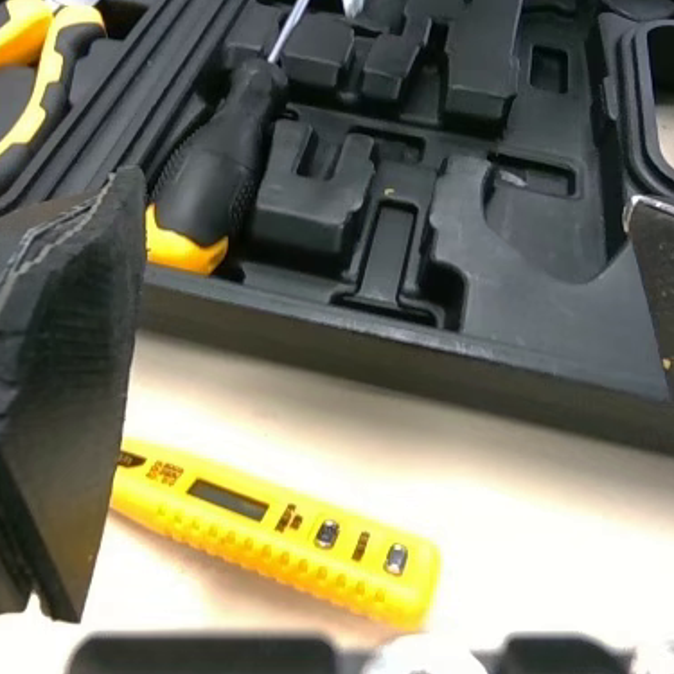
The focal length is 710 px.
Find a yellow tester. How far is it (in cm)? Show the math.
Location: (272, 518)
Edge pixels: (259, 574), (292, 489)
Size in pixels = sqrt((292 - 259)^2 + (574 - 489)^2) = 91 px
True size: about 1.9 cm
Distance = focal length * true size / size in pixels = 710 * 1.9 / 91 = 14.8 cm
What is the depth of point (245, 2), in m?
0.25
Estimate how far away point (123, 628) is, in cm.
14.8
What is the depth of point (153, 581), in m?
0.15
